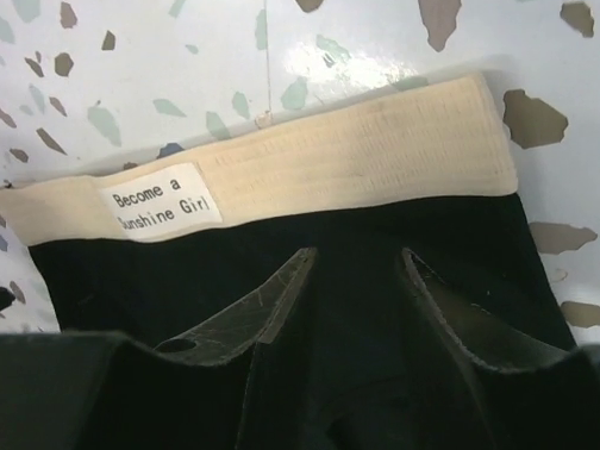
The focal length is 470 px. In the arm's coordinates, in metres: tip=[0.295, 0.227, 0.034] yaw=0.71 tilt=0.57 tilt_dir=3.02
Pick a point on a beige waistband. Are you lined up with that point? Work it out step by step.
Beige waistband: pixel (430, 141)
Going straight down, the gripper lands at: (379, 226)
Gap right in the picture ~ 0.016 m
Gap up in the picture ~ 0.034 m
Picture right, in the arm's axes = (cos(yaw), sin(yaw)) = (cos(0.71), sin(0.71)) = (0.758, 0.652)
Picture up, in the arm's axes = (-sin(yaw), cos(yaw)) = (-0.652, 0.758)
Move = gap right * picture right + gap up * picture up = 0.016 * (0.758, 0.652) + 0.034 * (-0.652, 0.758) = (-0.010, 0.036) m
Target = tip + move = (0.295, 0.227) + (-0.010, 0.036) = (0.285, 0.263) m
Distance to move = sqrt((-0.010)**2 + 0.036**2) = 0.037 m
Lined up (within 0.02 m)? 0.037 >= 0.02, so no
